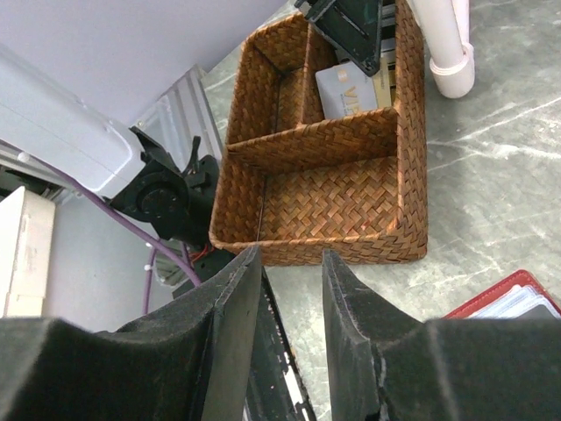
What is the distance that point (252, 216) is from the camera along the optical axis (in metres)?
0.433

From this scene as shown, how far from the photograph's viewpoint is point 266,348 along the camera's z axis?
388mm

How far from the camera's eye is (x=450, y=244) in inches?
12.54

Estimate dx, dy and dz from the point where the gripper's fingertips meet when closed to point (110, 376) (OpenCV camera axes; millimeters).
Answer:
(-23, 1, -106)

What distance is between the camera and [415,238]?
0.302 metres

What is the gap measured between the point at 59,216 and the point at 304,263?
554 millimetres

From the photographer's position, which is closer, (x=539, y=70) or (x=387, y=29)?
(x=539, y=70)

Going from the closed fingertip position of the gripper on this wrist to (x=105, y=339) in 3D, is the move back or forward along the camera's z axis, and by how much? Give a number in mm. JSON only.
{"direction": "back", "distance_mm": 107}

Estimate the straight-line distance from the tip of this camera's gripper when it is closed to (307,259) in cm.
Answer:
21.7

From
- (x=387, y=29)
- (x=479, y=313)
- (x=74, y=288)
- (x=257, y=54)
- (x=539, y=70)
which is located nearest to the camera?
(x=479, y=313)

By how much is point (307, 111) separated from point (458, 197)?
16.0 centimetres

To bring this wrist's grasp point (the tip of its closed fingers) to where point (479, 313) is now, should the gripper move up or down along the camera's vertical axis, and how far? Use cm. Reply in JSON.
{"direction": "down", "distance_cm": 6.0}

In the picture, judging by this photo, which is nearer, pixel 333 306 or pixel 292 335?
pixel 333 306

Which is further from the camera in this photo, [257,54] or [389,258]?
[257,54]

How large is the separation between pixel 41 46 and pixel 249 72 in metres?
0.314

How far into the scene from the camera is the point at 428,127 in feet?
1.198

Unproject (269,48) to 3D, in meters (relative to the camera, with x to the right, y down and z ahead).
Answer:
(-0.013, -0.198, 0.465)

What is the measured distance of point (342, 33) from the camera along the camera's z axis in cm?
32.9

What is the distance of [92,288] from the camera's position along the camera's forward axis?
1.950 ft

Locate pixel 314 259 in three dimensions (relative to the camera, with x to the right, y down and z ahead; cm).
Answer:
(3.2, 4.6, 36.0)

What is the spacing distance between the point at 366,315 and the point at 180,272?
437 mm

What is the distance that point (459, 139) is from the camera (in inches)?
13.51

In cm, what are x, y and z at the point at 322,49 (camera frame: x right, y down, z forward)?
(4.5, -17.3, 40.6)

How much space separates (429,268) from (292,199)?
0.170m

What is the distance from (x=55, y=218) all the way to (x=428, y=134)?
2.233 ft

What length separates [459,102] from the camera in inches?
13.98

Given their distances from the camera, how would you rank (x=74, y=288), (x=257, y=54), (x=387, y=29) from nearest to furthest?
(x=387, y=29), (x=257, y=54), (x=74, y=288)
